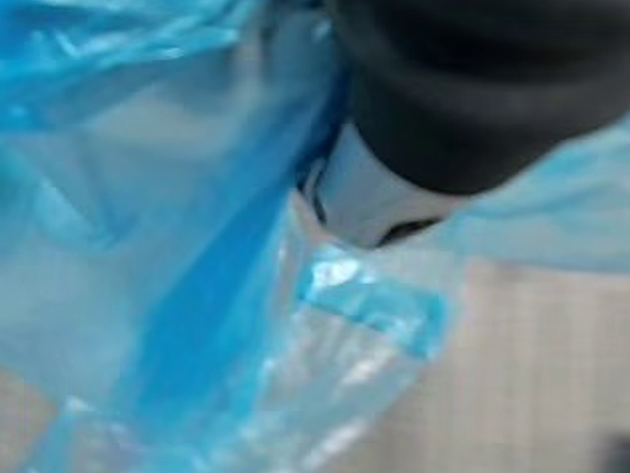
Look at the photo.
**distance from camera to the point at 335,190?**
Roughly 9.4 centimeters.

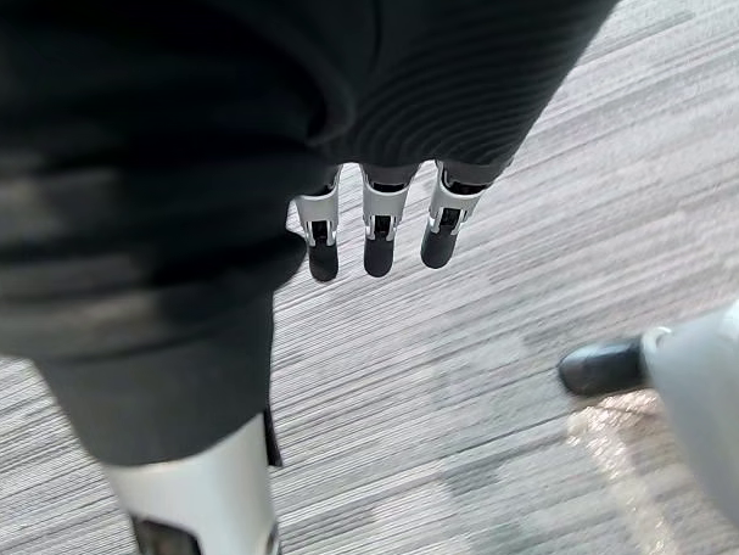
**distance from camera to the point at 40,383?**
Roughly 67.8 centimeters.

